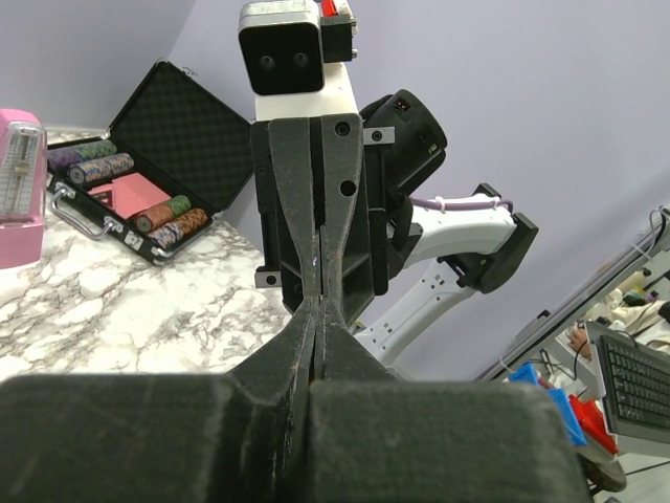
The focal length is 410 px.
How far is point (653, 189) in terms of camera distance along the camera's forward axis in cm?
72.1

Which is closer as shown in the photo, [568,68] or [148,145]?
[568,68]

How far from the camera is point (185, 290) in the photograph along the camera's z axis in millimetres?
724

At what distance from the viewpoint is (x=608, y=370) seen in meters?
0.621

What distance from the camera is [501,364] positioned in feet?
2.820

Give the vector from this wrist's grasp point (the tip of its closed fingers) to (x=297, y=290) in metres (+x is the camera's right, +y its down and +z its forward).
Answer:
(-0.015, 0.000, 0.074)

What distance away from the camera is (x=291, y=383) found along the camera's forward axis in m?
0.077

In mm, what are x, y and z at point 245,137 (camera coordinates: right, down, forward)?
(-202, -260, 896)

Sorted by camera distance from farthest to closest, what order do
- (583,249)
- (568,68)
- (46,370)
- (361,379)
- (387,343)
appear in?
(583,249) → (568,68) → (387,343) → (46,370) → (361,379)

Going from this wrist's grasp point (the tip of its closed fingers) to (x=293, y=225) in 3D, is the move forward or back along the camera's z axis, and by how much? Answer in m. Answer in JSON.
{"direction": "forward", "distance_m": 0.044}

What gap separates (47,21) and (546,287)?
3.392 ft

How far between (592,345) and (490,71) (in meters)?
0.508

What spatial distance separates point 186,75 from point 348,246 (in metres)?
0.825

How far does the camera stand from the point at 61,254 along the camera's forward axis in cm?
61.9

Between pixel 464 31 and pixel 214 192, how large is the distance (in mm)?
594

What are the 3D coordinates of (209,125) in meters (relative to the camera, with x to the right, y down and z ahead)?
(-0.278, -0.285, 0.887)

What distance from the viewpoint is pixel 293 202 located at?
0.199m

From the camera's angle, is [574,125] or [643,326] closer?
[574,125]

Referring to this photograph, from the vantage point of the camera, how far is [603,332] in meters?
0.658

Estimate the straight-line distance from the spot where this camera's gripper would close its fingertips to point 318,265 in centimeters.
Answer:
3.4

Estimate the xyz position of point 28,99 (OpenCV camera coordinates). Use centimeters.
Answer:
(-58.0, -29.5, 76.1)

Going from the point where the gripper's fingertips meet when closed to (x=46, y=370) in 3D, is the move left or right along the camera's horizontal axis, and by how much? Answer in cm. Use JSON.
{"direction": "left", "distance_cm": 34.0}

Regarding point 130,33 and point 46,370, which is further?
point 130,33

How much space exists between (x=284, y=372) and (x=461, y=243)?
1.316 feet

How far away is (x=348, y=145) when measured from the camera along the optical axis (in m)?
0.207

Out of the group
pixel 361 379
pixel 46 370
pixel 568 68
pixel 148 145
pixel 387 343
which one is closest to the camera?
pixel 361 379

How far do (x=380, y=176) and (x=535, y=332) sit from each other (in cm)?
72.9
